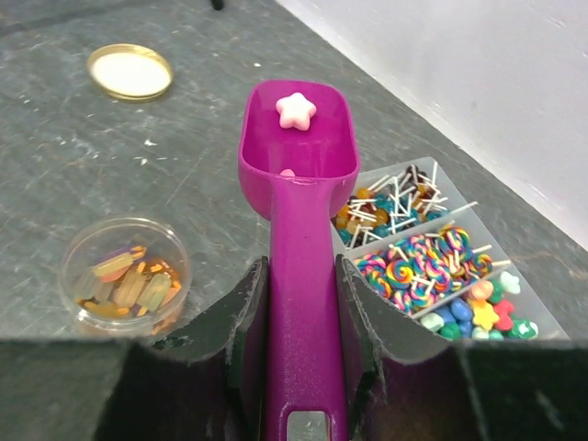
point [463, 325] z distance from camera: 37 cm
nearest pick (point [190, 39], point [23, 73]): point [23, 73]
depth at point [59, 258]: 32 cm
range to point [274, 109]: 23 cm
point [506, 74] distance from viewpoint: 51 cm
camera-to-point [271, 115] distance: 23 cm
